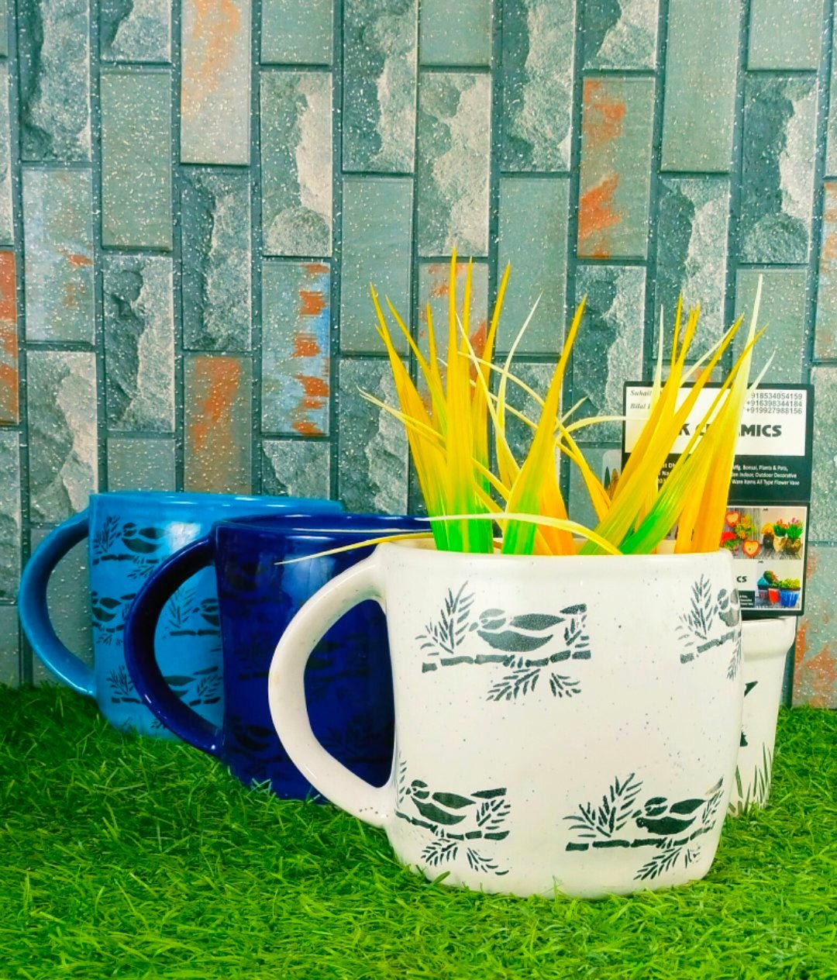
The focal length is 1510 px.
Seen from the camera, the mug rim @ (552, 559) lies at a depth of 59.9 centimetres.
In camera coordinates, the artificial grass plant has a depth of 61.2 centimetres.
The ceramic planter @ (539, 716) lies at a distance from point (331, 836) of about 13.7 centimetres.
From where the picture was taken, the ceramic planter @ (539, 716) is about 59.8 centimetres away.
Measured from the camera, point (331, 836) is 68.0 centimetres away.
